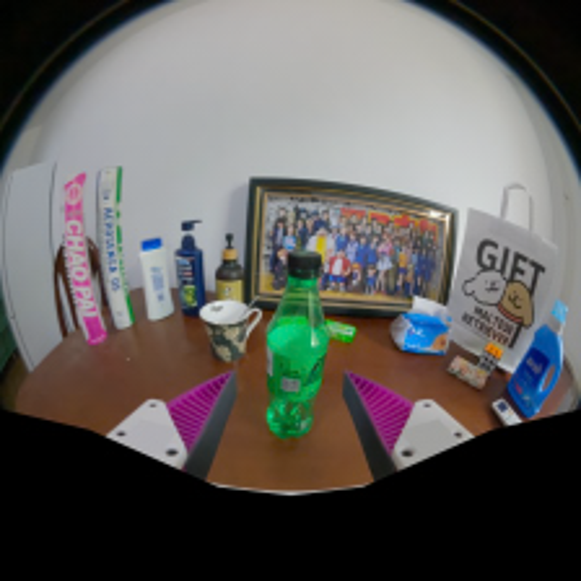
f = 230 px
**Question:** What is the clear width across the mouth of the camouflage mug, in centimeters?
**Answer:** 8.5

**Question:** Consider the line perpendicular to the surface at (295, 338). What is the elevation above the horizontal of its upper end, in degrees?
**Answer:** 26

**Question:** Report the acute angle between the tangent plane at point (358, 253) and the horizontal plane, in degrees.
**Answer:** 79

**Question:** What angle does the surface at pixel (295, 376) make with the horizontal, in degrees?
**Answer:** 87

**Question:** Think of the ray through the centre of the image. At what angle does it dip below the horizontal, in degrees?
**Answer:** 22

